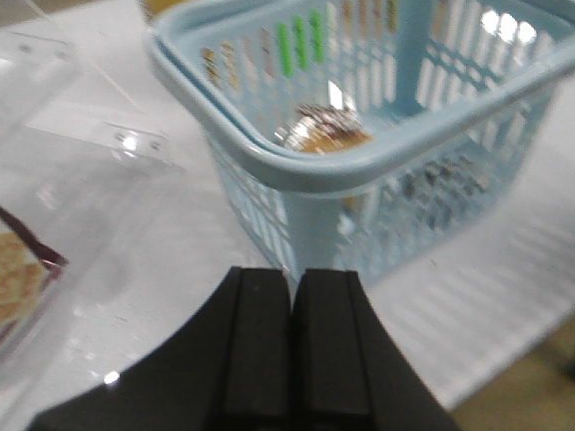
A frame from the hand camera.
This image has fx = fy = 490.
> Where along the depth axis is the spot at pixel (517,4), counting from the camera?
About 0.411 m from the camera.
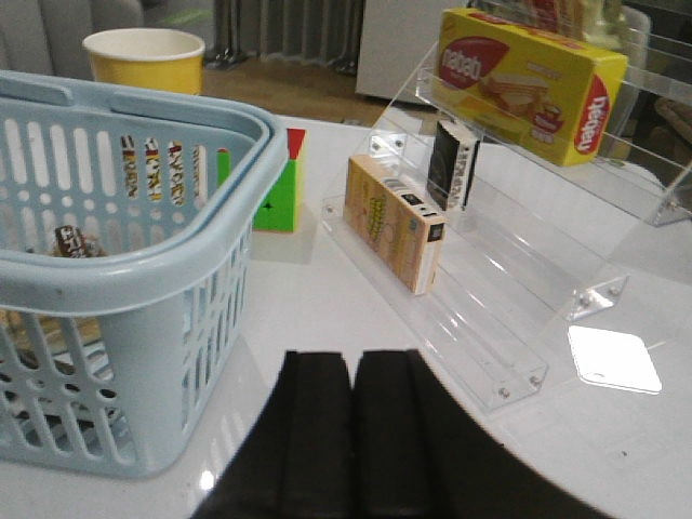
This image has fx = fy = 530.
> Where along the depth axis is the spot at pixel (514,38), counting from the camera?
About 0.461 m from the camera.
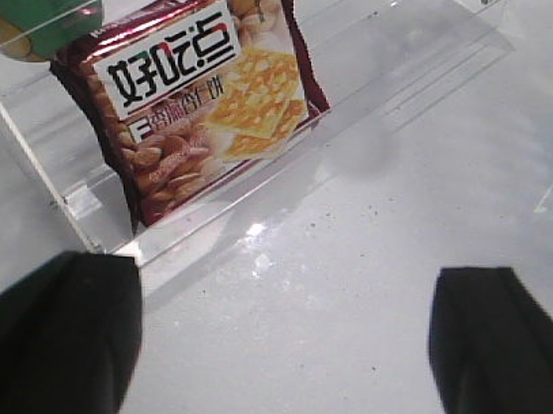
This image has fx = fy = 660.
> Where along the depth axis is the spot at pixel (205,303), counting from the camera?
About 0.394 m from the camera.
